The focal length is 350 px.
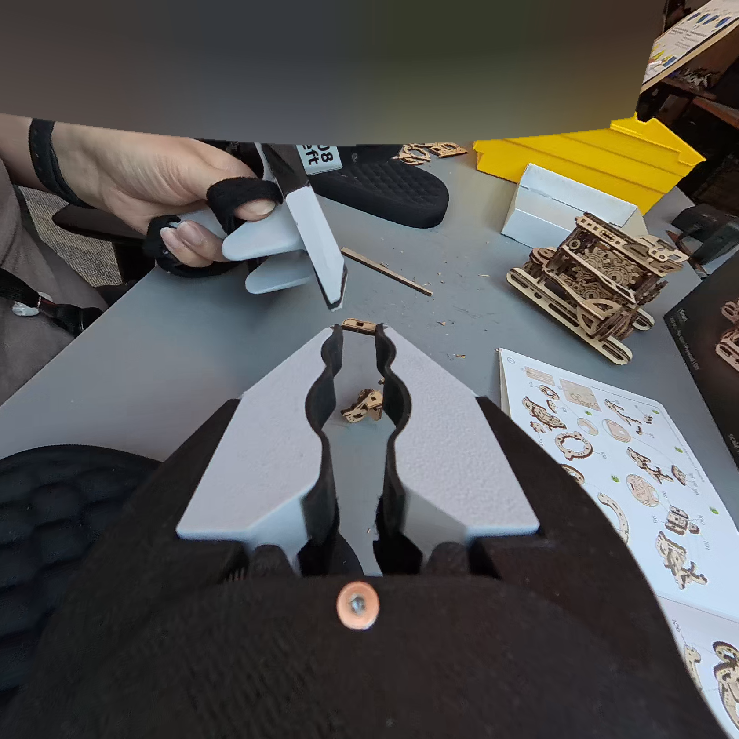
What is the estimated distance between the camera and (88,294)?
269mm

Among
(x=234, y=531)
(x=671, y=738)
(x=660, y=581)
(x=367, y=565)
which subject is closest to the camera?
(x=671, y=738)

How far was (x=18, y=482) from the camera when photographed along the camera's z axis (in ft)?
0.479

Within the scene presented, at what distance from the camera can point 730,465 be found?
0.276m

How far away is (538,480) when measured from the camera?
0.074 m

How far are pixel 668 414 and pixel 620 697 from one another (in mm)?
330

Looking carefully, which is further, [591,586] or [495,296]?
[495,296]

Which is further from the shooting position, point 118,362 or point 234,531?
point 118,362

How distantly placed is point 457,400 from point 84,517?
158 mm

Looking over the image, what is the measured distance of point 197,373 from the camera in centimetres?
21.8

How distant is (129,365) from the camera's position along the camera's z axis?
0.210 metres

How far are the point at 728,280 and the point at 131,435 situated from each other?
0.491 m

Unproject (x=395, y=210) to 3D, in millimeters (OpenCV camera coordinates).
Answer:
(29, -175, 381)

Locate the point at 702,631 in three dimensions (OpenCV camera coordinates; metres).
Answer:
(0.168, 0.131, 0.186)

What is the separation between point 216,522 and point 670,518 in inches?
10.26

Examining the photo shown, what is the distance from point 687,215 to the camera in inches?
22.63

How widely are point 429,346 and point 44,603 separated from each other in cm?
24.6

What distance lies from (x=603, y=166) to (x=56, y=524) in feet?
2.240

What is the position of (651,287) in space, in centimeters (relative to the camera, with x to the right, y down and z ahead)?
(23.9, -7.1, 30.2)

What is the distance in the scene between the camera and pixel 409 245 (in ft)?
1.202

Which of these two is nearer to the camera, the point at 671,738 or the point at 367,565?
the point at 671,738

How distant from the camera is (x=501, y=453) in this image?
0.080 m

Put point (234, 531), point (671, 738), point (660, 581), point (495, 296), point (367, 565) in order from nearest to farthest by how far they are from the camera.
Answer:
point (671, 738) → point (234, 531) → point (367, 565) → point (660, 581) → point (495, 296)
